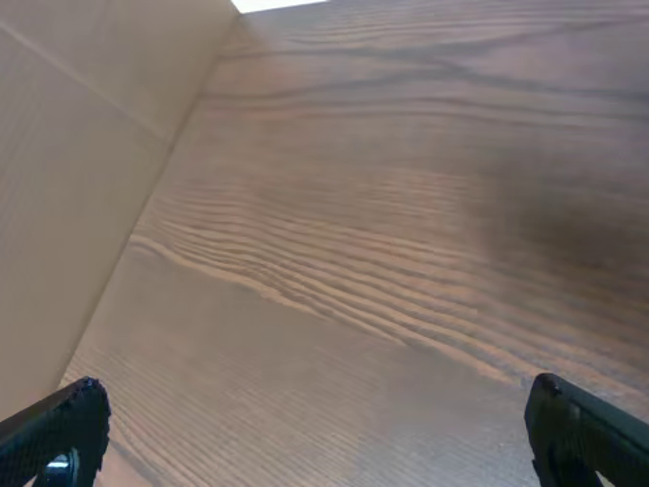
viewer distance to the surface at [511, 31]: 38 centimetres
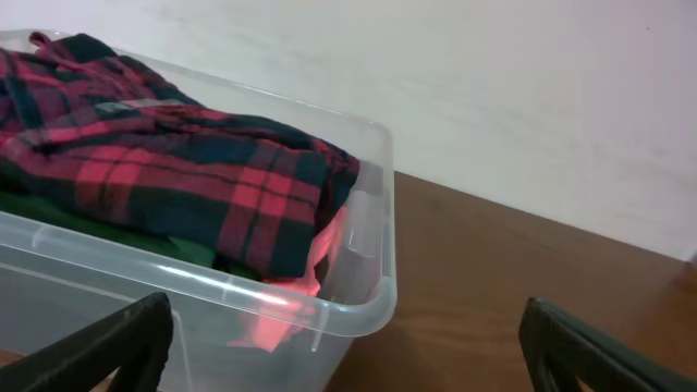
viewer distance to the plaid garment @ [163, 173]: 19 centimetres
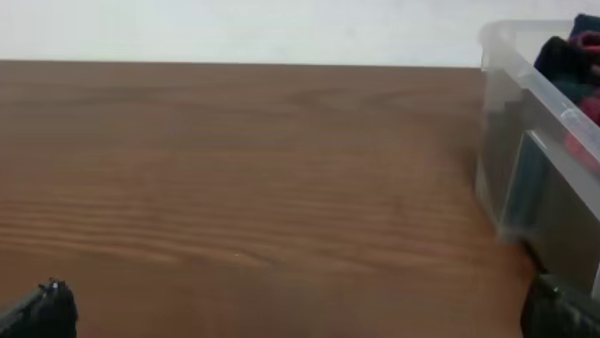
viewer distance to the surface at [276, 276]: 32 centimetres
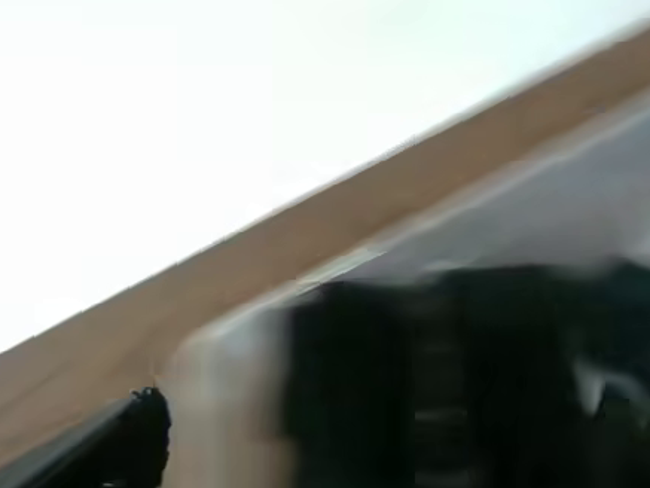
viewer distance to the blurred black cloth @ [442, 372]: 26 centimetres
